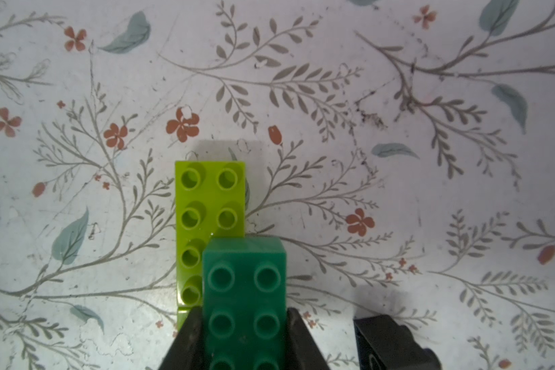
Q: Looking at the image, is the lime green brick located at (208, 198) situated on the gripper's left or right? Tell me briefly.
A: Should be left.
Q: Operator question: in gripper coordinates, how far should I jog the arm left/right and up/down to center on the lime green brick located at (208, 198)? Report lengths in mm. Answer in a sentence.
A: Move 17mm to the left and 39mm up.
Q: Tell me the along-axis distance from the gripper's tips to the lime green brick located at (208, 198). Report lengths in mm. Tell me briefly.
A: 30mm more.
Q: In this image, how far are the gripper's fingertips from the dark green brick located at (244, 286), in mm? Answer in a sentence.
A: That's about 24mm.
